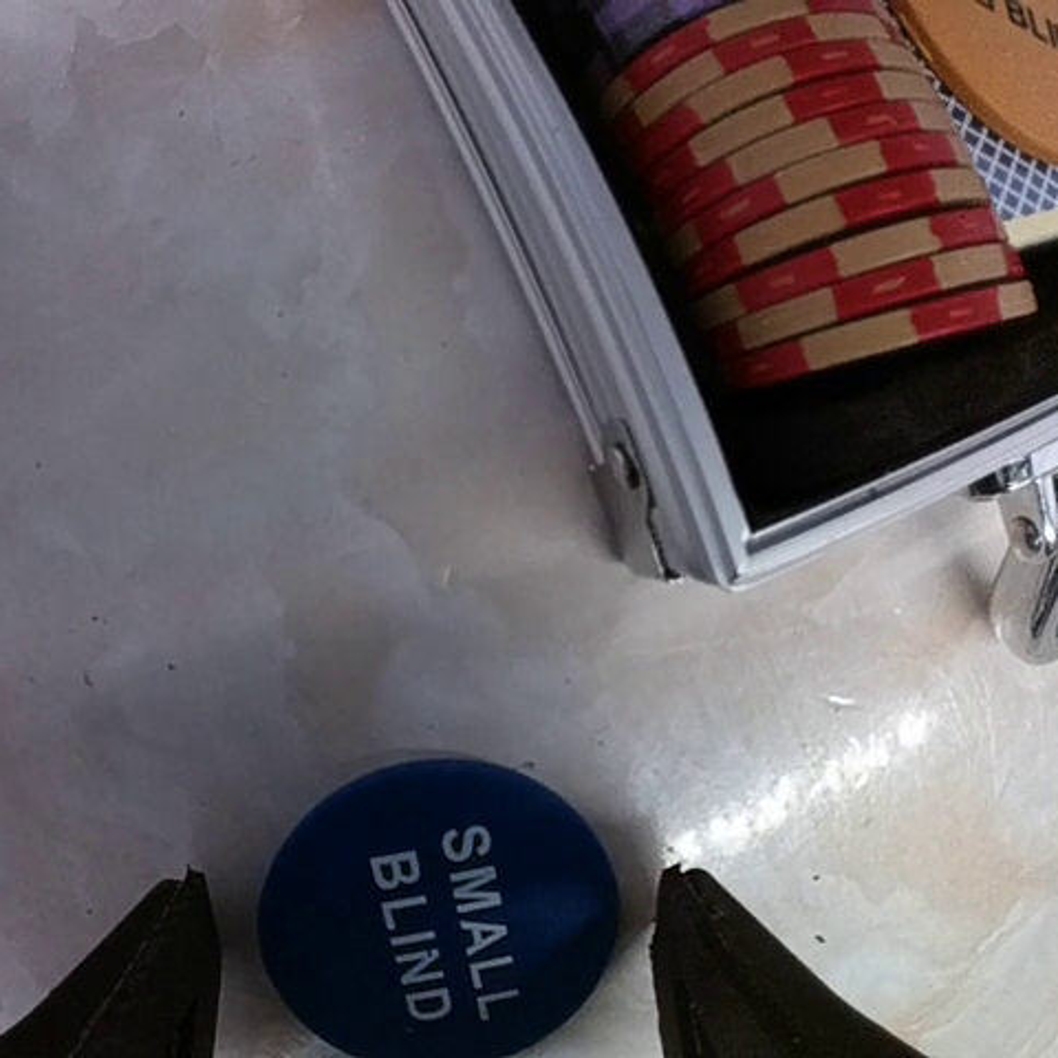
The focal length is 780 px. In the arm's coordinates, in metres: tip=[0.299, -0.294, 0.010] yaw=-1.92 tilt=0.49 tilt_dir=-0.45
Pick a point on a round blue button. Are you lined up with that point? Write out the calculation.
Round blue button: at (437, 904)
Spot straight below the gripper: (433, 915)
Gap right in the picture ≈ 0.000 m
Gap up in the picture ≈ 0.002 m
Picture right, in the arm's axes = (cos(yaw), sin(yaw)) = (cos(-1.92), sin(-1.92)) = (-0.342, -0.940)
Picture up, in the arm's axes = (-sin(yaw), cos(yaw)) = (0.940, -0.342)
Move = gap right × picture right + gap up × picture up = 0.000 × (-0.342, -0.940) + 0.002 × (0.940, -0.342) = (0.002, -0.001) m
Target = tip + move = (0.299, -0.294) + (0.002, -0.001) = (0.301, -0.295) m
Length of the move = √(0.002² + (-0.001)²) = 0.002 m
Lined up (within 0.02 m)? 0.002 < 0.02, so yes
